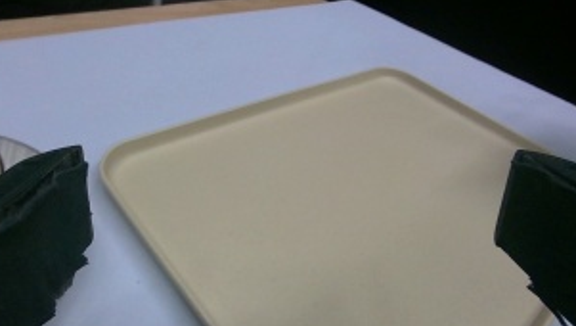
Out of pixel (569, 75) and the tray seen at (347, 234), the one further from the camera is pixel (569, 75).
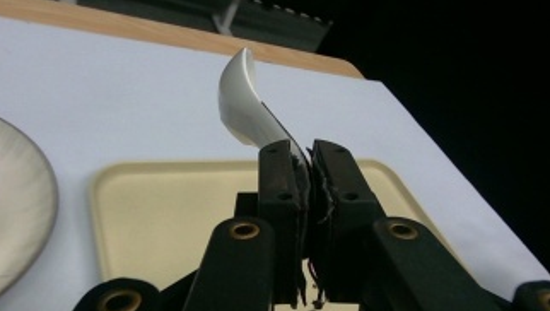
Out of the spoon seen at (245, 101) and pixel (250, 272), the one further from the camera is the spoon seen at (245, 101).
